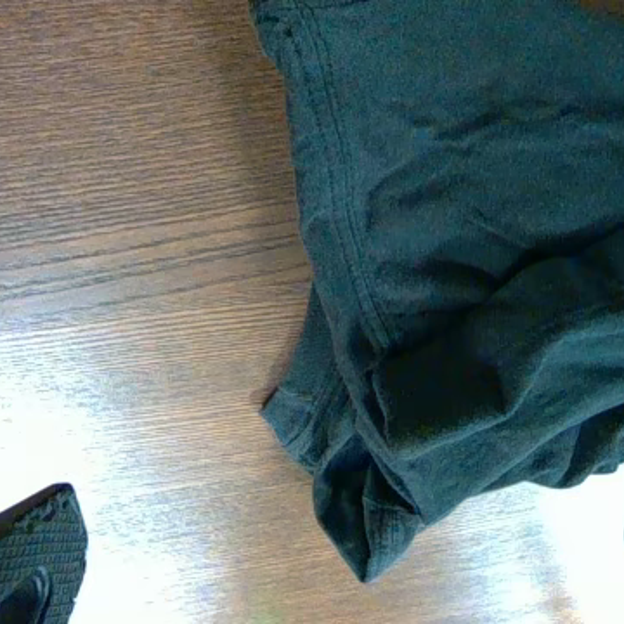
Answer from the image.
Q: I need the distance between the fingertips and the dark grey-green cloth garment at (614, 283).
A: approximately 14.1 cm
